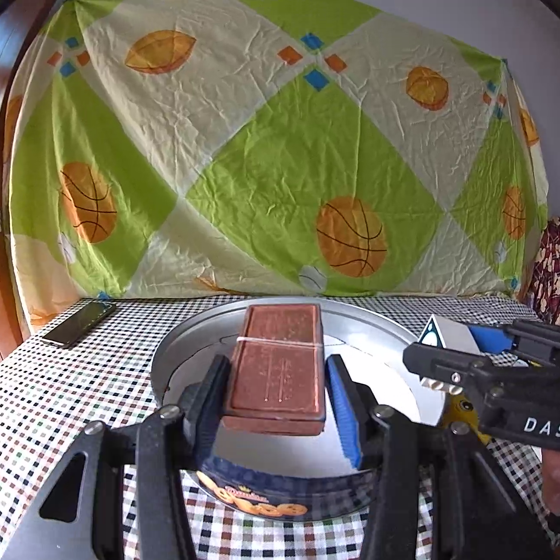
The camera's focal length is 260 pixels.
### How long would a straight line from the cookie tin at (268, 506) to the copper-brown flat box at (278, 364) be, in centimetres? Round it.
10 cm

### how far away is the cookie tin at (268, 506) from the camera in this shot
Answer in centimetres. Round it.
13 cm

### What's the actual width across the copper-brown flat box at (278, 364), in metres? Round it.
0.04 m

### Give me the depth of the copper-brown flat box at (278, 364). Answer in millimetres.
116 mm

